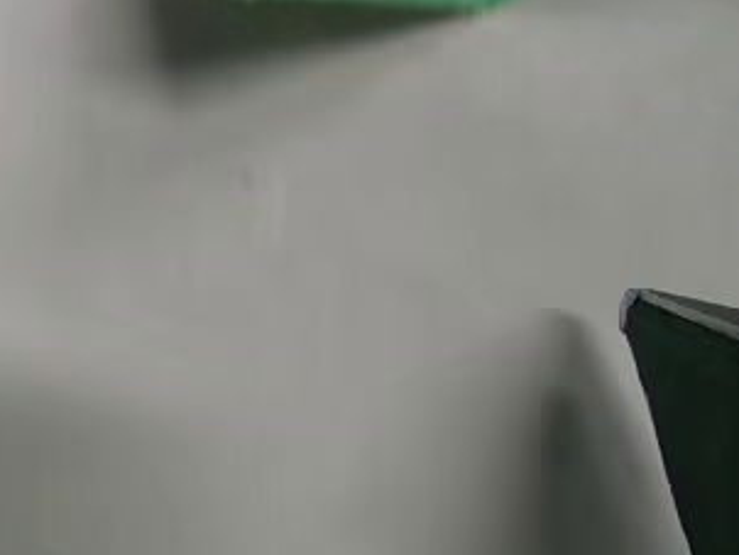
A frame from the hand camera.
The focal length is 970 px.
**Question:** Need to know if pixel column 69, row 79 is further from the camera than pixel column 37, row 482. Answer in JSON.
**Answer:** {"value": true}

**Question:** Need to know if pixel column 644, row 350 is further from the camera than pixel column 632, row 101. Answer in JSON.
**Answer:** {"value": false}

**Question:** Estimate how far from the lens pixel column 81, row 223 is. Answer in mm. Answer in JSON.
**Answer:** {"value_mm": 114}

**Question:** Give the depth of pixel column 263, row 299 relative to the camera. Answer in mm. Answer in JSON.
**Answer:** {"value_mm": 113}

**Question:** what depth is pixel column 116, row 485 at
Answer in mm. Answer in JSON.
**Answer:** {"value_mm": 99}

